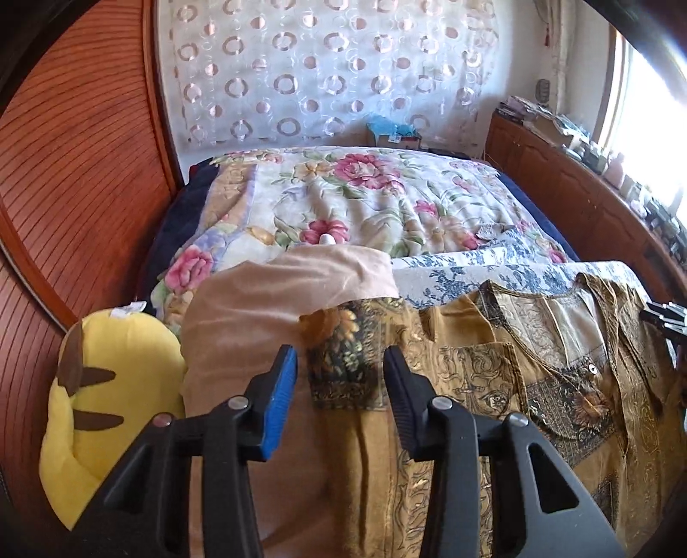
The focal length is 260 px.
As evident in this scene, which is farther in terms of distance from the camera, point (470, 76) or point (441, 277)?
point (470, 76)

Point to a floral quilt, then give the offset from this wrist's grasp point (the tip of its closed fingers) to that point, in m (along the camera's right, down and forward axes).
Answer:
(365, 202), offset (0.074, -0.287, 0.648)

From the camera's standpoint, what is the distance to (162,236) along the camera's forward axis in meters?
0.552

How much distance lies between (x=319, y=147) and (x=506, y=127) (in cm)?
147.0

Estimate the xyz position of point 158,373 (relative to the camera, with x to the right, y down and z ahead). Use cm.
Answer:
(-22.8, 11.1, 25.9)

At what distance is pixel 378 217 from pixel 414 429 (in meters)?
0.695

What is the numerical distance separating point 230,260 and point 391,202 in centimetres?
51.4

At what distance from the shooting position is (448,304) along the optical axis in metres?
0.207

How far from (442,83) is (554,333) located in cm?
188.3

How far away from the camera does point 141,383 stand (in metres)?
0.235

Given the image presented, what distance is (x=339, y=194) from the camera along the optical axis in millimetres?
813

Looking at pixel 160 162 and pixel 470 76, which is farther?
pixel 470 76

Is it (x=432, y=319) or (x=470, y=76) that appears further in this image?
(x=470, y=76)

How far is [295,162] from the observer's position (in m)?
0.957

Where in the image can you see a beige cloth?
[258, 309]

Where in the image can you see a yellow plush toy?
(107,395)

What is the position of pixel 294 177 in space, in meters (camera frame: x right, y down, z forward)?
(-0.166, -0.381, 0.875)

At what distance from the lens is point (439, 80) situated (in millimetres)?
1306

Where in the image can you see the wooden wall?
[65, 172]

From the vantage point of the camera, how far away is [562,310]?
207 millimetres

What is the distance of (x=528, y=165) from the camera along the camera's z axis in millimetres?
1313
